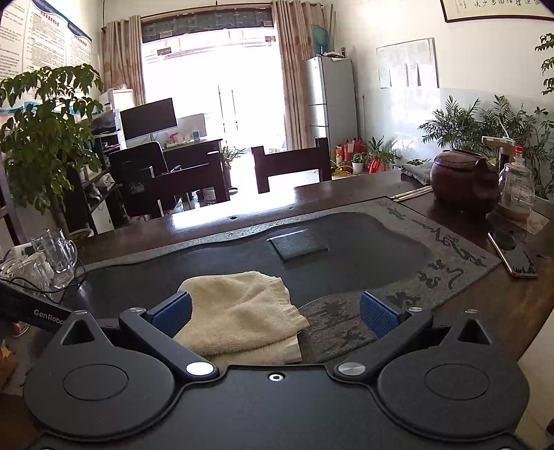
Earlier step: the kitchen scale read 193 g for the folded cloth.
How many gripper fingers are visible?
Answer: Two
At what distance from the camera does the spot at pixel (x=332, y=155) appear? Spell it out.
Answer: Three hundred fifty-eight centimetres.
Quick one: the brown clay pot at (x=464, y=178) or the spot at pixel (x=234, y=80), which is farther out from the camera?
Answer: The spot at pixel (x=234, y=80).
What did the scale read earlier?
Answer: 193 g
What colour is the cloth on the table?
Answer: The cloth is beige.
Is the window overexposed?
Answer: Yes, it's mostly washed out
